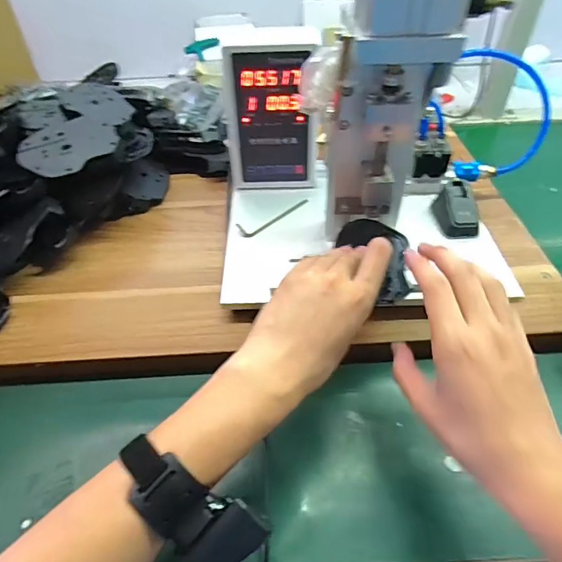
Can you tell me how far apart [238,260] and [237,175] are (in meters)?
0.15

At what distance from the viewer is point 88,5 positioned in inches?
34.77

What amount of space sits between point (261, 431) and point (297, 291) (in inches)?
4.06

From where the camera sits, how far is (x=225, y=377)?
12.03 inches

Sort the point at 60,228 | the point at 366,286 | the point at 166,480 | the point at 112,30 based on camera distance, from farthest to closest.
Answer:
1. the point at 112,30
2. the point at 60,228
3. the point at 366,286
4. the point at 166,480

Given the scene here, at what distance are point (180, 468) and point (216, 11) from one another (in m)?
0.98

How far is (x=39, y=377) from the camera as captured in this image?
1.399ft

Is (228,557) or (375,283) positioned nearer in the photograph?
(228,557)

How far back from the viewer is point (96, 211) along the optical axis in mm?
535

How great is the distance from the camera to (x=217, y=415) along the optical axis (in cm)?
28.7

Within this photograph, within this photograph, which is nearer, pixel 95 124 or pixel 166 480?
pixel 166 480

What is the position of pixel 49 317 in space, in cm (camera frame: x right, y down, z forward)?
(-24.8, 4.0, 46.6)

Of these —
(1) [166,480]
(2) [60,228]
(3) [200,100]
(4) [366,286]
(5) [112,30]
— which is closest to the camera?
(1) [166,480]

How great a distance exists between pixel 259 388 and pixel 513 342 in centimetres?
17.0

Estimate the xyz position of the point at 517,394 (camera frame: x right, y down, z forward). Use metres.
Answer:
(0.143, 0.068, 0.266)

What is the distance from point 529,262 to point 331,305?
0.33 metres

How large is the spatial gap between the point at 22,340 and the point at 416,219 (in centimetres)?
46.0

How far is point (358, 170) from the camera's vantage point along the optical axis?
0.41 meters

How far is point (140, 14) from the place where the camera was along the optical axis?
919 millimetres

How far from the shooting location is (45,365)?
1.400ft

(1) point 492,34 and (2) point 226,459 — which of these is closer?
(2) point 226,459

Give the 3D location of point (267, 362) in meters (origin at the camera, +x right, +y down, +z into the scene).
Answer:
(-0.009, 0.057, 0.309)

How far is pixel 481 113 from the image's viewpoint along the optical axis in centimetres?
84.2
